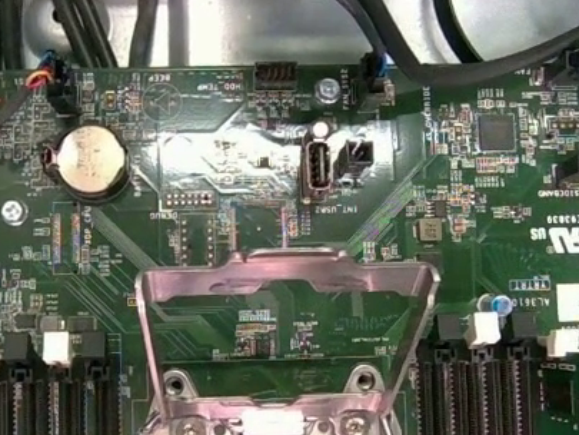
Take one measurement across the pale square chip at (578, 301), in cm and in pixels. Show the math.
Physical span ≈ 1.1 cm
Endpoints: (578, 284), (578, 321)
Apparent span = 321 − 284 = 37 px
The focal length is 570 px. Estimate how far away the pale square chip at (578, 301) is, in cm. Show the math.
Depth = focal length × physical span / apparent span = 570 × 1.1 / 37 = 16.9 cm
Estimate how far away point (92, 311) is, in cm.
16.7
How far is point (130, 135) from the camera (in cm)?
17.1
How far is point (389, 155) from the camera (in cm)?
17.2
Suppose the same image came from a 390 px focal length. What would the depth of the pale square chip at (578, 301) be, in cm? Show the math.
Depth = focal length × physical span / apparent span = 390 × 1.1 / 37 = 11.6 cm
